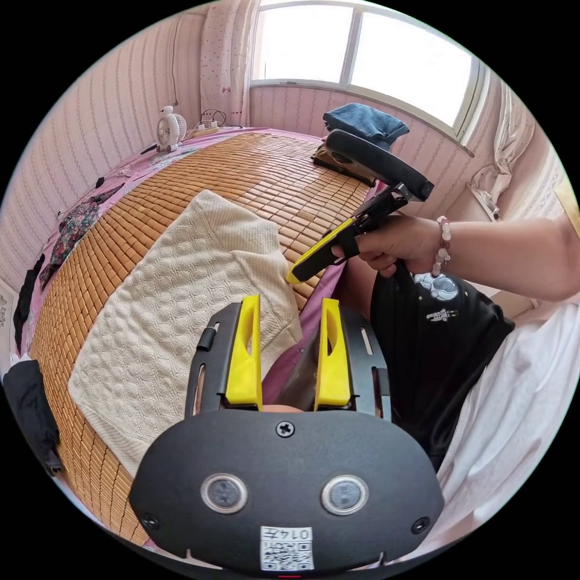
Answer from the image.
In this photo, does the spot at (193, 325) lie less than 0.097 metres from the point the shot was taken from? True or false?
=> False
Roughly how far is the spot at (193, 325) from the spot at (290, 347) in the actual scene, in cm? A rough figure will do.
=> roughly 15 centimetres
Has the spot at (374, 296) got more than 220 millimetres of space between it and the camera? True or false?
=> True
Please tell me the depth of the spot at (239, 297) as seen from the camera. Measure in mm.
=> The depth is 242 millimetres.
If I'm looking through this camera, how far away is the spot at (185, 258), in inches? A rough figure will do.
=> I'd say 9 inches.
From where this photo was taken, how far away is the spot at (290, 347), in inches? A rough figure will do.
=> Maybe 9 inches.
